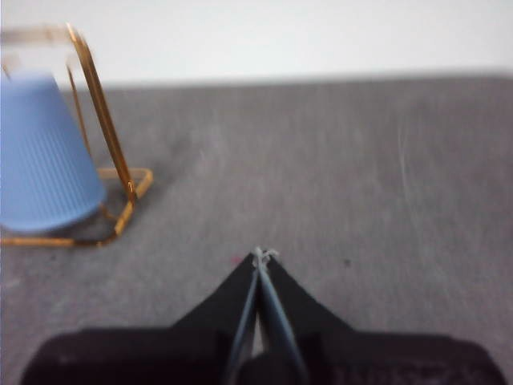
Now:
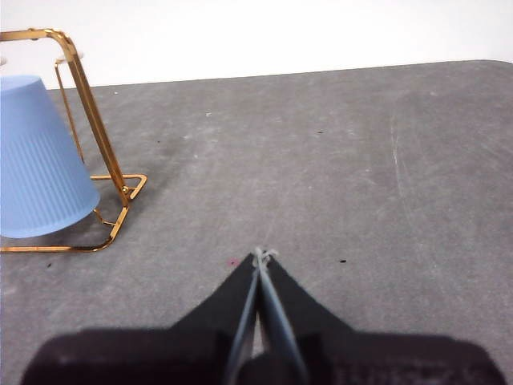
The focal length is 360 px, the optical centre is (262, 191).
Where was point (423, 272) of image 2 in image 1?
[428, 275]
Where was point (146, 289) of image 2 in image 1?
[148, 283]
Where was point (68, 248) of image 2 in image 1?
[72, 241]
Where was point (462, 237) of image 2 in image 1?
[468, 242]
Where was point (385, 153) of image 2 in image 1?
[391, 158]
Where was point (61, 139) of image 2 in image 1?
[70, 132]
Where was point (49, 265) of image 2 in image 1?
[52, 258]
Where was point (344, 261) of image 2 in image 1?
[348, 261]
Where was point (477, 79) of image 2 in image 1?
[486, 88]
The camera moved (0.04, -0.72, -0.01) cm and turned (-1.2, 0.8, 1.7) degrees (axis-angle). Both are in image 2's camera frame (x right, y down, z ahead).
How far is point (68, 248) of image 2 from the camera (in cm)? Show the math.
Match in image 1: (72, 241)
Lens distortion: small
With the camera's turn undone = (72, 241) rotated by (1.2, -0.8, -1.7) degrees = (68, 239)
Disparity in y = 239 - 248 = -9 px, too small to triangulate
Depth ≈ 32.4 cm
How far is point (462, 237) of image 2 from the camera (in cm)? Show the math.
Match in image 1: (468, 242)
Lens distortion: small
With the camera's turn undone = (468, 242) rotated by (1.2, -0.8, -1.7) degrees = (462, 228)
Disparity in y = 228 - 237 = -9 px, too small to triangulate
Depth ≈ 29.8 cm
